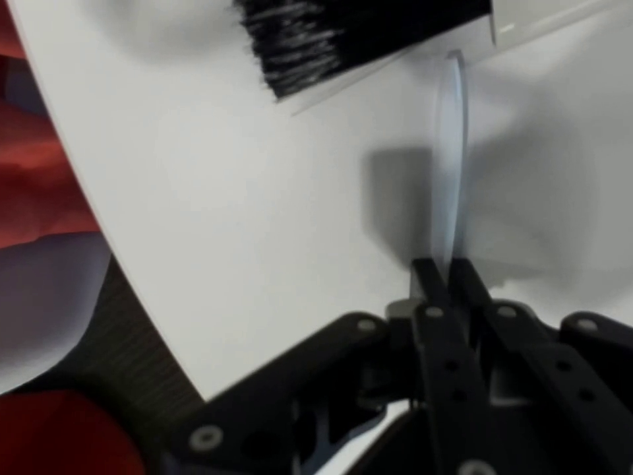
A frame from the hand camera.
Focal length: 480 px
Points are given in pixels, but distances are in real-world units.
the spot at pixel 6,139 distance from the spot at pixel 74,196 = 7.2cm
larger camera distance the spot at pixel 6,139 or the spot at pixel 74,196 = The spot at pixel 74,196
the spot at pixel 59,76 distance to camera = 15.7cm
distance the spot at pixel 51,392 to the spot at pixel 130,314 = 29.6cm
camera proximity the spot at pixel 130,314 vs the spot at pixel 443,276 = The spot at pixel 443,276
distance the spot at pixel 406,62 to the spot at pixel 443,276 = 7.0cm
